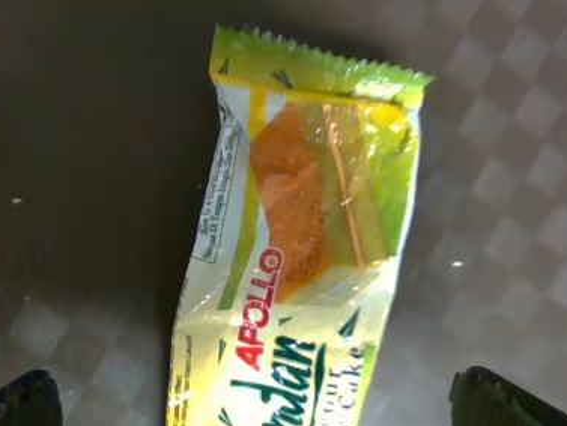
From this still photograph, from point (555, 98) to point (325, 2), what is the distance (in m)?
0.07

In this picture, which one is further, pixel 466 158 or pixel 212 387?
pixel 466 158

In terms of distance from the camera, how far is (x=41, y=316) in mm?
124

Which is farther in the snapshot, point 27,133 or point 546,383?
point 546,383

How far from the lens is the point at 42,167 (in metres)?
0.12

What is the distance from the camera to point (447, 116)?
0.473 feet

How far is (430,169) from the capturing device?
0.14 m

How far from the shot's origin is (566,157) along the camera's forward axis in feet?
0.49

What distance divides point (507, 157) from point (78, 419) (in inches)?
5.55

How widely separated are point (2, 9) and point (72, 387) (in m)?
0.10

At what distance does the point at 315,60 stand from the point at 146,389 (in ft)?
0.31

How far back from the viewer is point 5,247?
0.401 feet

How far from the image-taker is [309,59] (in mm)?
112

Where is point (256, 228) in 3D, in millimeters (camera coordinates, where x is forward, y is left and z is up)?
(111, 6, -3)

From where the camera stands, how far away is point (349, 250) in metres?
0.11

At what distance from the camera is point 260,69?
110mm

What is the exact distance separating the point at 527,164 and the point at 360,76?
0.07 meters

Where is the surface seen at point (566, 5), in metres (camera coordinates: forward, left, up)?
(0.151, -0.084, 0.062)

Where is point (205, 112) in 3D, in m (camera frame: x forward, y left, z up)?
(0.132, 0.021, 0.027)

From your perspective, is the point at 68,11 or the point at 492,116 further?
the point at 492,116
